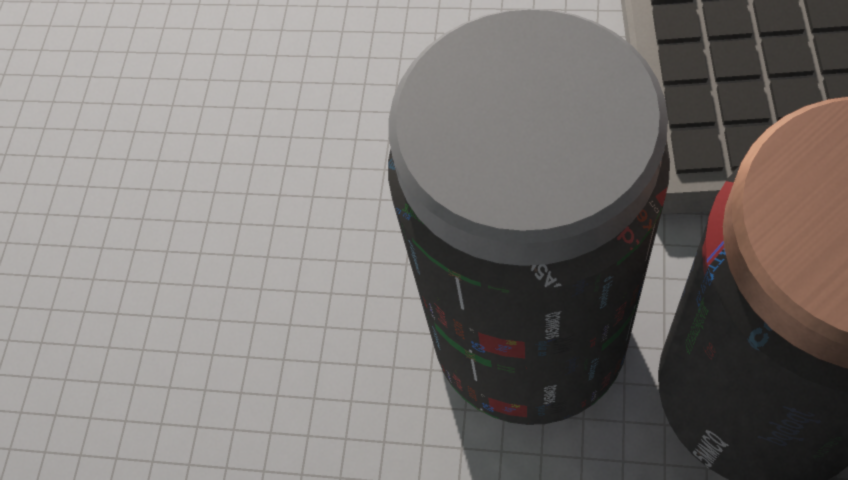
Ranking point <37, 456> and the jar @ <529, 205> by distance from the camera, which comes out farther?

point <37, 456>

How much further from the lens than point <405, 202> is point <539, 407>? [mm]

73

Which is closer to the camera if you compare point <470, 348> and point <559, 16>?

point <559, 16>

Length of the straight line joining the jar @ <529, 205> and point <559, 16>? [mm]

50

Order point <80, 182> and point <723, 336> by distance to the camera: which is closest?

point <723, 336>

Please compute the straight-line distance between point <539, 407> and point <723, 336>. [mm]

82

